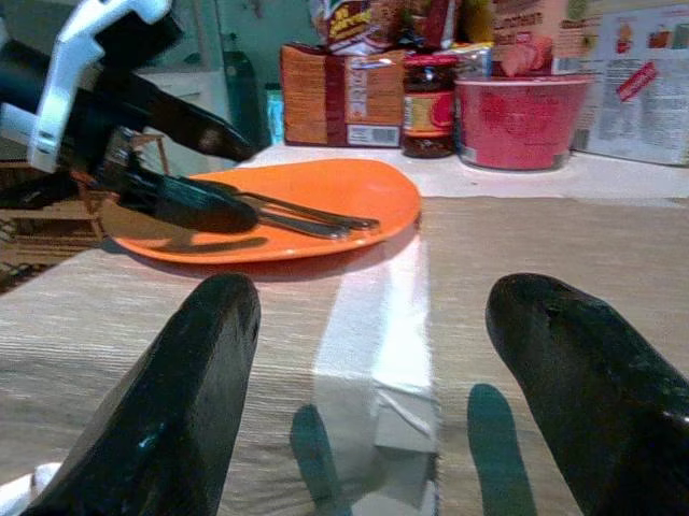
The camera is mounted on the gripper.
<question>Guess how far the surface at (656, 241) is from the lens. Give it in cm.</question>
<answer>It's 26.4 centimetres away.</answer>
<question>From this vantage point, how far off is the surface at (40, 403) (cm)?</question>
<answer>Looks like 20.2 centimetres.</answer>
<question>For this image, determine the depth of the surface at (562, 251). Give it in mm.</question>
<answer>That's 258 millimetres.</answer>
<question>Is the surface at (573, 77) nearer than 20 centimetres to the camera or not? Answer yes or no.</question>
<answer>no</answer>
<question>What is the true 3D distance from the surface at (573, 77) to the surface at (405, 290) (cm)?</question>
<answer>Just about 30.5 centimetres.</answer>
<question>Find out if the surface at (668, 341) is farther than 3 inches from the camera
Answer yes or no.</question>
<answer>yes</answer>
